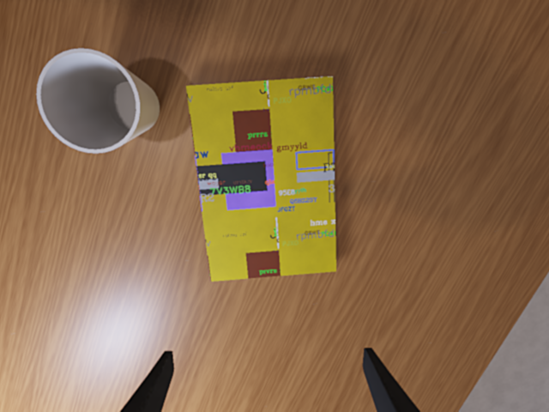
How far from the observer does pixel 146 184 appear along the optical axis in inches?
15.54

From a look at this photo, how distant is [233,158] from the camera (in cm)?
37.5

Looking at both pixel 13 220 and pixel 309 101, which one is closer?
pixel 309 101

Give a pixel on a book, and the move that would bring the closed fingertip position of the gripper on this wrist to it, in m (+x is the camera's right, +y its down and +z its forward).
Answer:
(266, 176), offset (-0.007, -0.083, 0.275)

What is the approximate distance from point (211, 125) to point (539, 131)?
38.6cm

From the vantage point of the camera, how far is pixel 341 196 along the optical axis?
41.0 centimetres

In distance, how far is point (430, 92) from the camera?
383mm

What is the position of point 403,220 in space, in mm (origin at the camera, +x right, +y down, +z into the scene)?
(162, 18, 422)

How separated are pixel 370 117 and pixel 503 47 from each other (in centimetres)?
16.4

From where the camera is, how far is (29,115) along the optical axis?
36.9cm

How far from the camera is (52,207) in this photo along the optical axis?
396 mm

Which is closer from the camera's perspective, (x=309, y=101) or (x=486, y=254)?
(x=309, y=101)

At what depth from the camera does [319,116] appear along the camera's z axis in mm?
368

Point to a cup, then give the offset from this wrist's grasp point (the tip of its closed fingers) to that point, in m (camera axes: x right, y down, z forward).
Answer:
[93, 101], offset (-0.182, -0.155, 0.233)

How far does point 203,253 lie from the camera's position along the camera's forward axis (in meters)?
0.421

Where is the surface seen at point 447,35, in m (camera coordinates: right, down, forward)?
(0.190, -0.187, 0.368)

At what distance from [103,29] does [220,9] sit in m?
0.124

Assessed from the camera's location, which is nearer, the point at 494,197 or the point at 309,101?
the point at 309,101

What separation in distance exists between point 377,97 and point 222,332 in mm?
356
